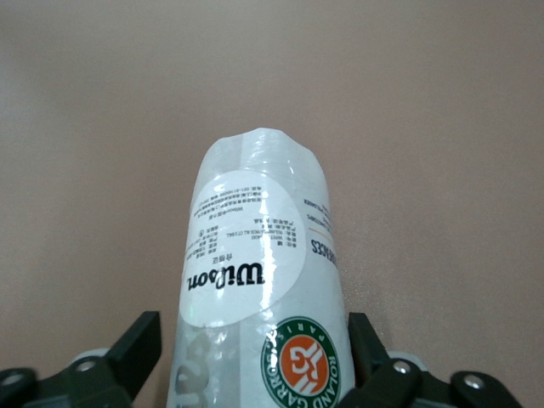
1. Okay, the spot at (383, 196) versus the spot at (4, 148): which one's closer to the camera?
The spot at (383, 196).
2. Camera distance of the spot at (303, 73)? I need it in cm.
30 centimeters.
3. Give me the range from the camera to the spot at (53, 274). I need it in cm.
21 centimeters.
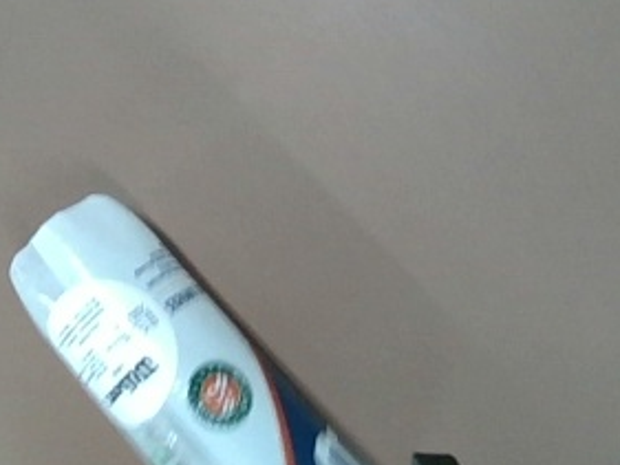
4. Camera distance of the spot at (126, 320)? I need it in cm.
38 centimeters.
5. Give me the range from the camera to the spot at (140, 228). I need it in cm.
42 centimeters.
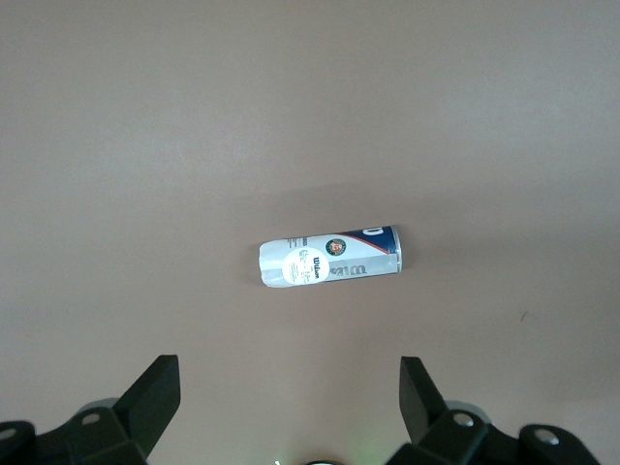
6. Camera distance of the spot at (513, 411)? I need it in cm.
67 centimeters.
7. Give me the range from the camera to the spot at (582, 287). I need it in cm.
63 centimeters.
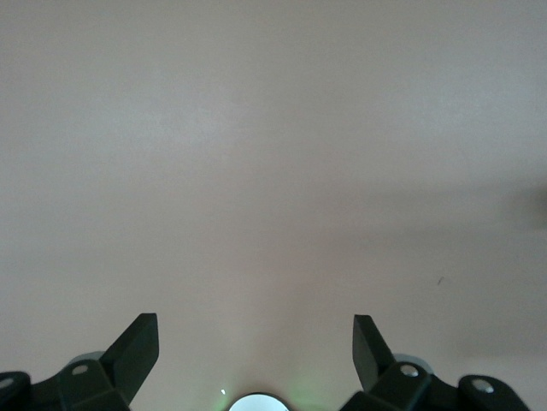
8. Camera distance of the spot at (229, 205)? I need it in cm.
65 centimeters.
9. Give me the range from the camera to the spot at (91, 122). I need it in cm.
63 centimeters.
